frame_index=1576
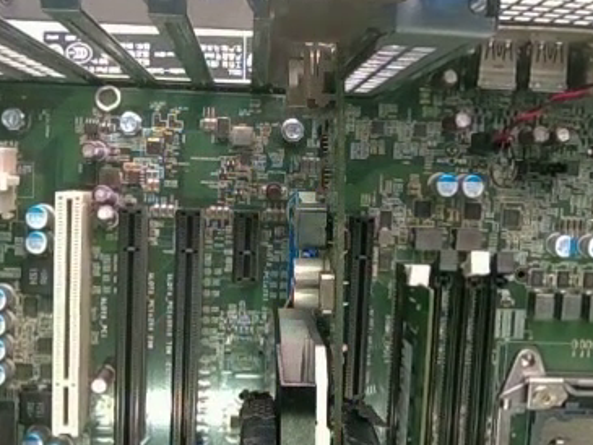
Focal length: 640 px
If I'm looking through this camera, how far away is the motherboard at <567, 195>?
approximately 241 millimetres
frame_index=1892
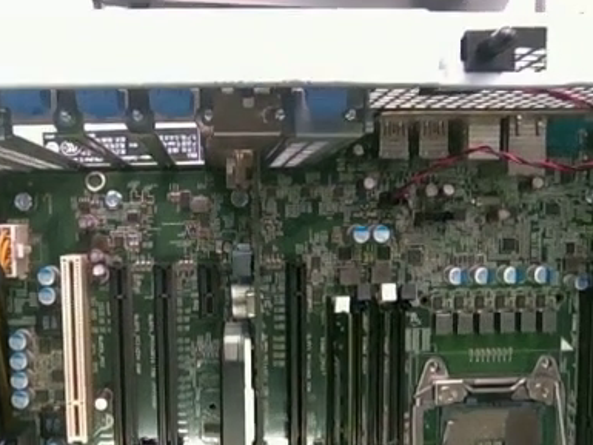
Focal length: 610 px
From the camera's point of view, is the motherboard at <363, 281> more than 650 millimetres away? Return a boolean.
false
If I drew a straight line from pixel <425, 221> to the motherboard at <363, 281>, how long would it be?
approximately 40 millimetres
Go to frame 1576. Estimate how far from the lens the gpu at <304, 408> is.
approximately 136 millimetres
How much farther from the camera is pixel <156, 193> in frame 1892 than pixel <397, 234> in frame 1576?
42 millimetres
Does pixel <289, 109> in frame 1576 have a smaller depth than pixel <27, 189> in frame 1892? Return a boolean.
true
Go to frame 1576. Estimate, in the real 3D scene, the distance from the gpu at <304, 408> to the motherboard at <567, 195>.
approximately 153 millimetres
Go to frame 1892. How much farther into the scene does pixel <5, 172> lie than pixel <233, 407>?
approximately 51 millimetres
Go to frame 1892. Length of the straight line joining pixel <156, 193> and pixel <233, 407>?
approximately 113 millimetres
